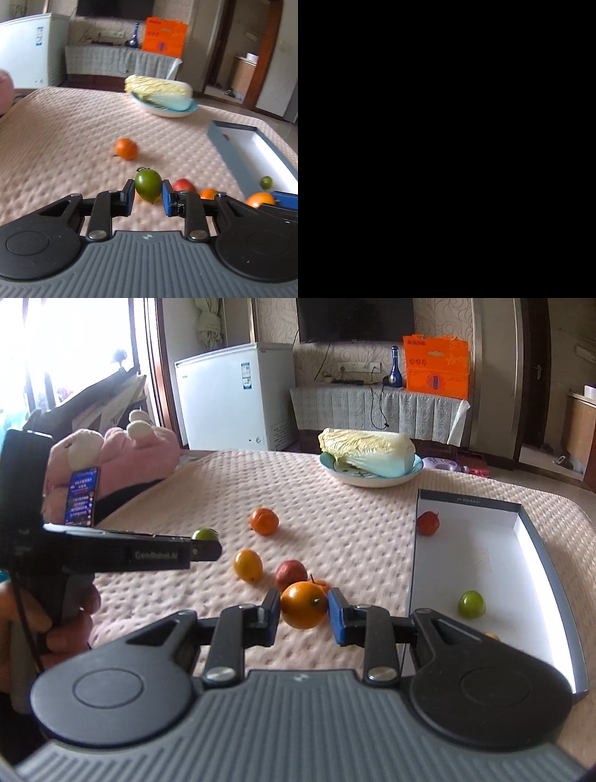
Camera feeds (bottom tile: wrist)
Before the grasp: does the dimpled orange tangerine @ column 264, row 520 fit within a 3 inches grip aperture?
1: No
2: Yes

2

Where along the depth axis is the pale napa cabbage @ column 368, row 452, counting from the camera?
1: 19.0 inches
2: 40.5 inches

1

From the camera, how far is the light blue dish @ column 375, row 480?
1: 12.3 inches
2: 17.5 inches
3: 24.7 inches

2

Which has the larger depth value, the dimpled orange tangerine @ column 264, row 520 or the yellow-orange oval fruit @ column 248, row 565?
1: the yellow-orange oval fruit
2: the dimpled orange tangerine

2

